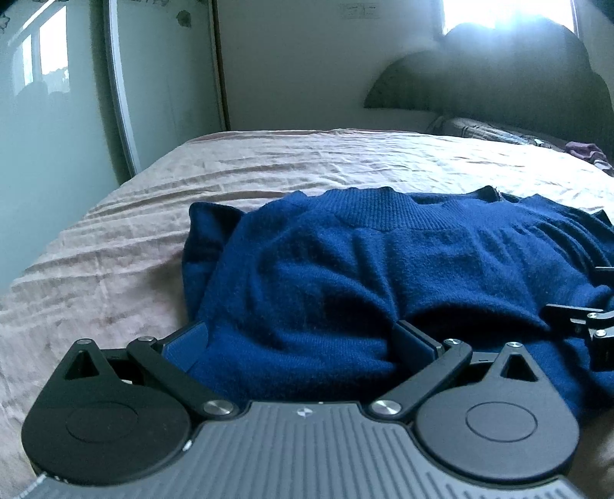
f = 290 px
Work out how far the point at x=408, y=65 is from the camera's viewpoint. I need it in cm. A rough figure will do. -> 110 cm
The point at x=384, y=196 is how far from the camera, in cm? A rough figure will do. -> 25 cm
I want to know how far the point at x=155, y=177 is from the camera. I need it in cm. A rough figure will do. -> 42 cm
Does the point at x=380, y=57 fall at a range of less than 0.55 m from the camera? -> no
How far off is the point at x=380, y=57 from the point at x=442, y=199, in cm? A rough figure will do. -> 125 cm
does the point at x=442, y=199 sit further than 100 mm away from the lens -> yes
